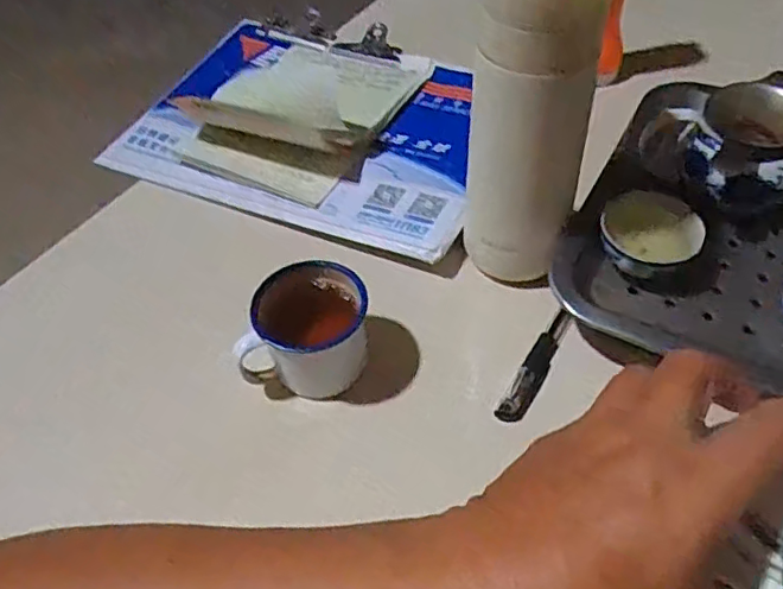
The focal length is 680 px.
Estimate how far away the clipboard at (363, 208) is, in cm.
56.6
